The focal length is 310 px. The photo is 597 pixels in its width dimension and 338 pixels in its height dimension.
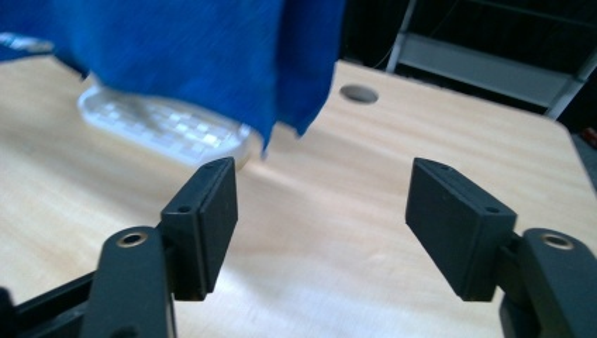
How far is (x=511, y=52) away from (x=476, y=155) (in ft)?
5.619

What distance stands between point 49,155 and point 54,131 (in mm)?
36

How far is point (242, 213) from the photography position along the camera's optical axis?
22.8 cm

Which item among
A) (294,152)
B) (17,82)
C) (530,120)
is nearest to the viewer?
(294,152)

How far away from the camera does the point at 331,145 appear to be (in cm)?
30.2

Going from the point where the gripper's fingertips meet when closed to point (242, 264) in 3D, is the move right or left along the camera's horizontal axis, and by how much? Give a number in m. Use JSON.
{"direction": "left", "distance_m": 0.044}

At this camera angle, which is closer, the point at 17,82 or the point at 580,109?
the point at 17,82

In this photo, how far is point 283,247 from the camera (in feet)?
0.688

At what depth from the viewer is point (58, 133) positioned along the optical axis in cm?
27.5

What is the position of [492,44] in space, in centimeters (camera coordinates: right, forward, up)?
(104.3, 163.0, 66.8)

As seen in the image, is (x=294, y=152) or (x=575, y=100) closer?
(x=294, y=152)

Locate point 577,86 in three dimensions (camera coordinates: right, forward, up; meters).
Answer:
(1.124, 1.221, 0.330)

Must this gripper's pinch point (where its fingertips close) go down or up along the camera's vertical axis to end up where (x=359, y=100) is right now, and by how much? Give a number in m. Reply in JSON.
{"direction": "up", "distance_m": 0.090}

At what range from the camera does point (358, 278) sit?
0.649 ft

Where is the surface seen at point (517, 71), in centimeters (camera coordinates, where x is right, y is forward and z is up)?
(97.1, 134.2, 43.2)

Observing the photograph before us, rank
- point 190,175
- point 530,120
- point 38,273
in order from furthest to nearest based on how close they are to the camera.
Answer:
1. point 530,120
2. point 190,175
3. point 38,273

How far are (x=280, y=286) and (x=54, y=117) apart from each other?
276 millimetres

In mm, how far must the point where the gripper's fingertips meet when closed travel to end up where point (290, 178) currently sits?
150

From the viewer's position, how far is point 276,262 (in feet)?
0.659

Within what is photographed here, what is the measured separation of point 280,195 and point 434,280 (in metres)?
0.125

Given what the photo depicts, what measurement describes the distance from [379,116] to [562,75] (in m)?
1.433

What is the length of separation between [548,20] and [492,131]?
5.361ft

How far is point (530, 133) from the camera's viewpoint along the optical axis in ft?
1.182

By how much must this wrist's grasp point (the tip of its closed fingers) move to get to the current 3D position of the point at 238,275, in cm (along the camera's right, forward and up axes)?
(-4.6, 7.9, -6.0)

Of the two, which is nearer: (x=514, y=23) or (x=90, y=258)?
(x=90, y=258)

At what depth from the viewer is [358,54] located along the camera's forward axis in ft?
6.439

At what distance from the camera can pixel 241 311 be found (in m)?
0.175
